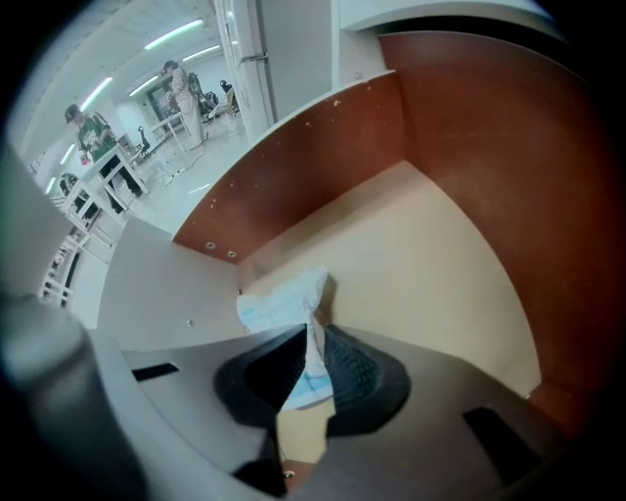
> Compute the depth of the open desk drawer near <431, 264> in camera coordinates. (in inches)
Roughly 4 inches.
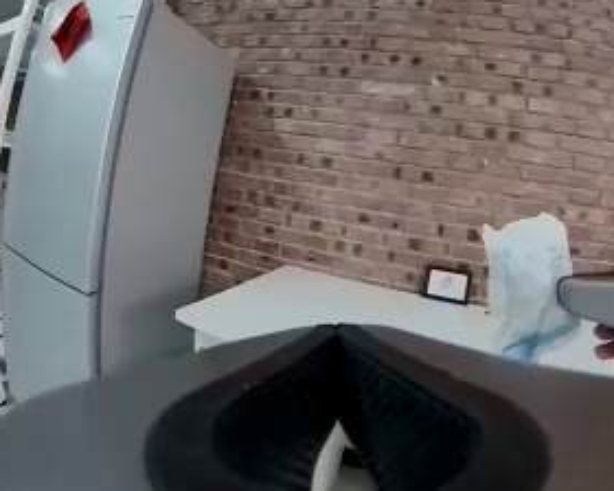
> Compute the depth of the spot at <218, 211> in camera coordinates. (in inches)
Roughly 53 inches.
